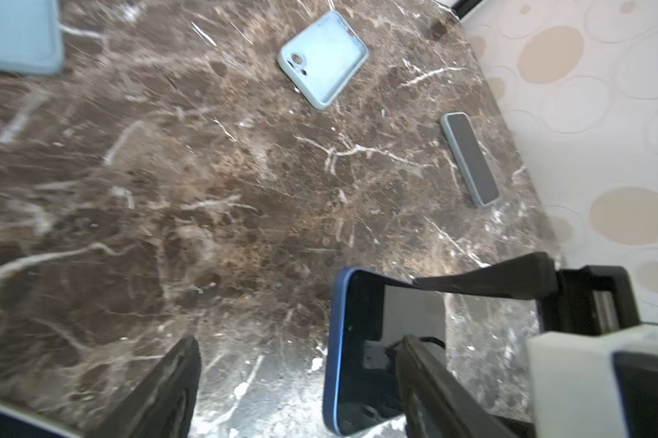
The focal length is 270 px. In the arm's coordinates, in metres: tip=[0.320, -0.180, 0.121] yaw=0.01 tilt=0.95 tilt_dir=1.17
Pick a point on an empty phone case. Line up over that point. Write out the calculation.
Empty phone case: at (323, 58)
Where the gripper would land: (212, 334)
Error right in the image ~ 0.102 m
Error up in the image ~ 0.287 m
Image right, in the arm's axes = (cos(yaw), sin(yaw)) = (cos(0.01), sin(0.01)) = (1.000, 0.010)
Image up, in the arm's axes = (-sin(yaw), cos(yaw)) = (-0.010, 1.000)
Move = error right * image right + error up * image up = 0.102 * (1.000, 0.010) + 0.287 * (-0.010, 1.000) = (0.099, 0.288) m
Target = tip + move = (0.320, -0.180) + (0.099, 0.288) = (0.419, 0.108) m
Distance to move = sqrt(0.099**2 + 0.288**2) = 0.305 m
Lined up before the move (within 0.02 m)? 0.305 >= 0.02, so no
